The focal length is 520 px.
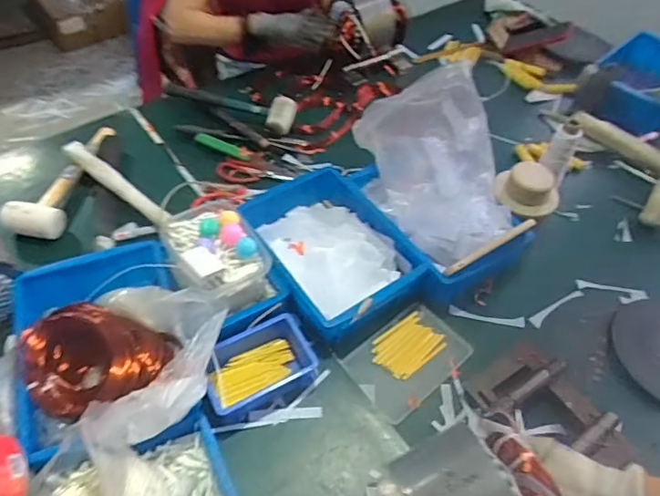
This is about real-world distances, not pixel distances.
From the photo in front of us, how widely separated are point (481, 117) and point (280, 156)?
1.336ft

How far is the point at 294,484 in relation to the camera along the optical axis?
0.659 m

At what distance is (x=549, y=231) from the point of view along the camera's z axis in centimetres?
102.3

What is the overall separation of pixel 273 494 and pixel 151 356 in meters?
0.235

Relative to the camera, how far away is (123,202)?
0.955 metres

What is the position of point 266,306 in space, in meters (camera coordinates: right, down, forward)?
(-0.092, 0.086, 0.756)

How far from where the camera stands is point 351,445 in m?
0.697

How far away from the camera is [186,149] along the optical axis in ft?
3.480

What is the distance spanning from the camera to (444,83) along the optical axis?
0.830 metres

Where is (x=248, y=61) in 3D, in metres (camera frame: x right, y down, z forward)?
(-0.238, -0.543, 1.512)

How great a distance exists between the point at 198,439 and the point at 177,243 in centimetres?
28.0

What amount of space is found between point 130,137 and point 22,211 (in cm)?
28.4

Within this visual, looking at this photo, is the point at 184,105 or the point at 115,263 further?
the point at 184,105

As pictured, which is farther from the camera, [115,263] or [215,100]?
[215,100]

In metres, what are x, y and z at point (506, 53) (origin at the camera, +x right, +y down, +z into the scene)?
(0.479, -0.528, 1.410)

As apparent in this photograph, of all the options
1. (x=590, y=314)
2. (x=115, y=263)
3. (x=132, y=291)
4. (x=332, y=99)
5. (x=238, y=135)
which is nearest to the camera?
(x=132, y=291)

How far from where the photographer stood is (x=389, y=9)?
126.8 centimetres

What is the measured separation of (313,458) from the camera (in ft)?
2.239

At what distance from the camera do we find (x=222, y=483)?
0.619 meters

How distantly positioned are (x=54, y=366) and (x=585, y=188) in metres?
1.059

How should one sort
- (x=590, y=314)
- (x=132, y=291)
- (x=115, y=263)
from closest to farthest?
(x=132, y=291), (x=115, y=263), (x=590, y=314)

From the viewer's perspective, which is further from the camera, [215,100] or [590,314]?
[215,100]

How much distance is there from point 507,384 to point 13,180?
0.964 metres
